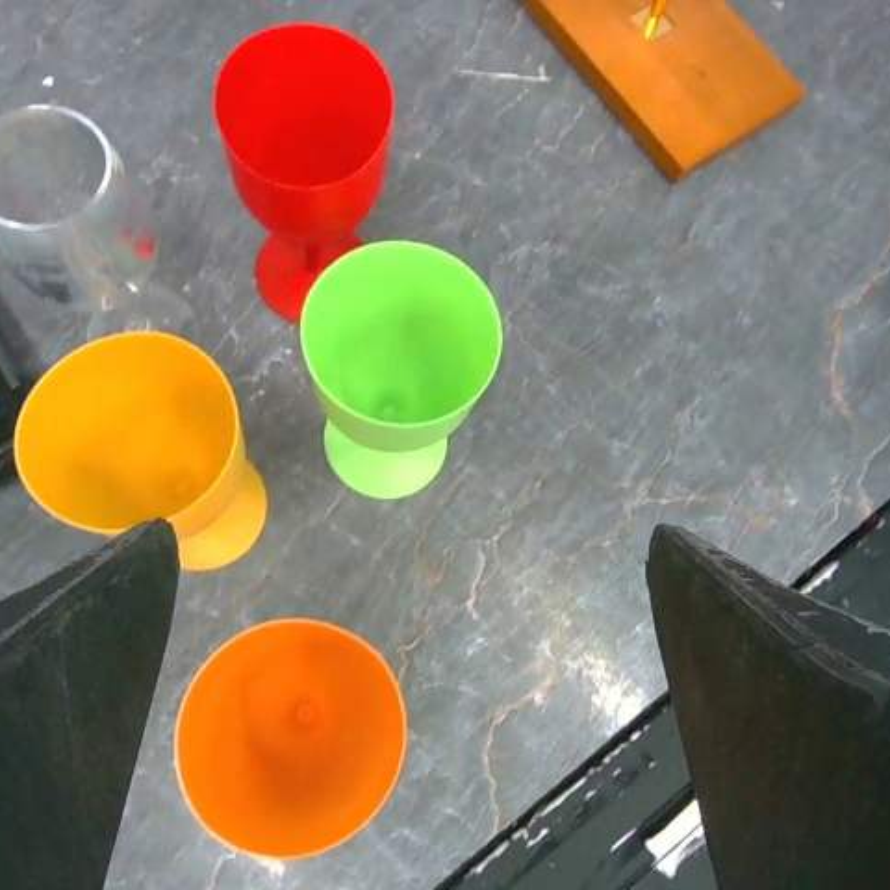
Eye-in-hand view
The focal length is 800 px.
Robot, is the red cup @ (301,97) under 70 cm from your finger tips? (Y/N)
Y
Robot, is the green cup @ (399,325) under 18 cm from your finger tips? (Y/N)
N
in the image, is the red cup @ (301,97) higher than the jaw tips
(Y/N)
Y
